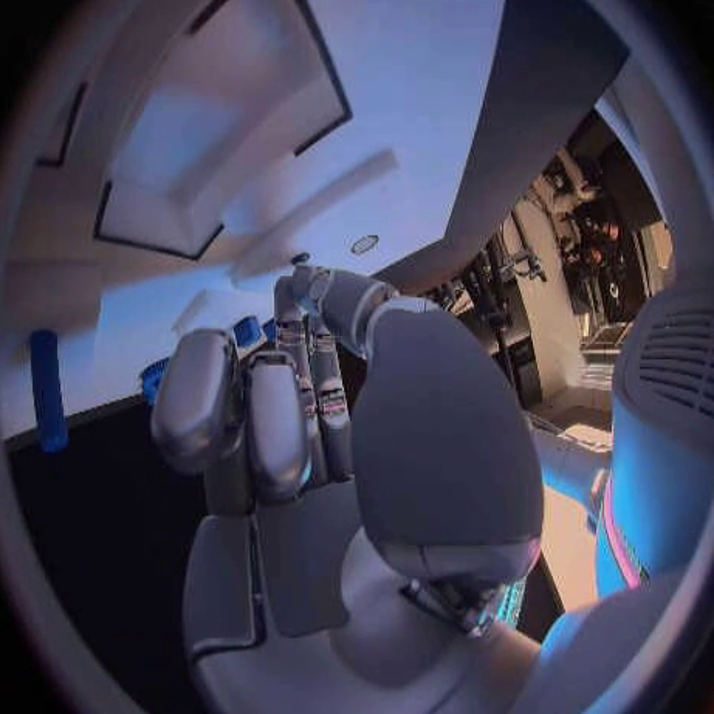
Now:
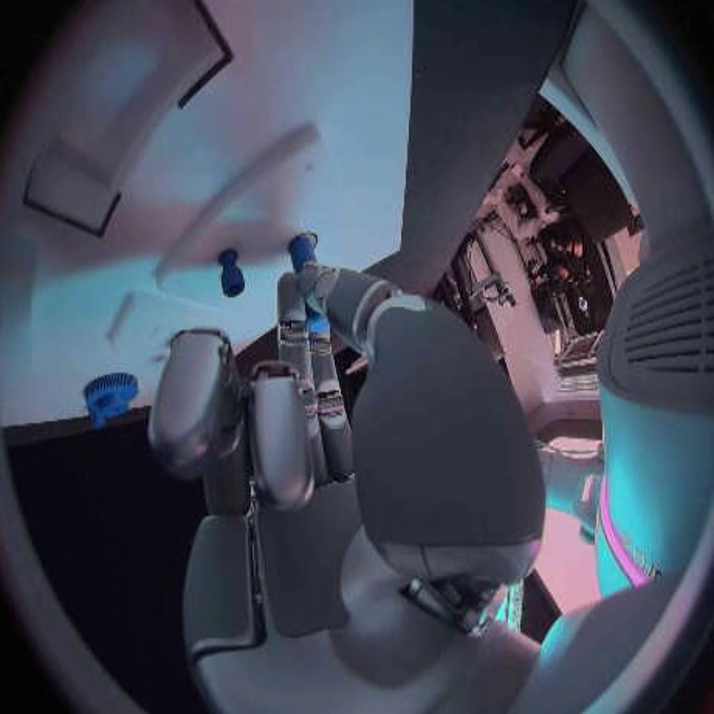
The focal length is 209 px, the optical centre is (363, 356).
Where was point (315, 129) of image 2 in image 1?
[391, 155]
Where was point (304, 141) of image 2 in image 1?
[383, 168]
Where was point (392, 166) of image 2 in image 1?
[450, 178]
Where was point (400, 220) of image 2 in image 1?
[448, 217]
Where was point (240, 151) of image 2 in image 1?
[324, 174]
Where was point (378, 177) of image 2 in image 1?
[437, 187]
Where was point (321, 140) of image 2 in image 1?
[397, 164]
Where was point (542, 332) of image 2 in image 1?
[571, 313]
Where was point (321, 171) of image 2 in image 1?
[390, 186]
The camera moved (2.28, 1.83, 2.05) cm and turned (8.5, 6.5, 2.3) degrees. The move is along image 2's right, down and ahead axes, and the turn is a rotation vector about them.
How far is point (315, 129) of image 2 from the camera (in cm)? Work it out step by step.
Same point in image 1: (391, 155)
Lens distortion: too large to triangulate
Depth ≈ 7.2 cm
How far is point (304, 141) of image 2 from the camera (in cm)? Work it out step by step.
Same point in image 1: (383, 168)
Lens distortion: too large to triangulate
Depth ≈ 7.5 cm
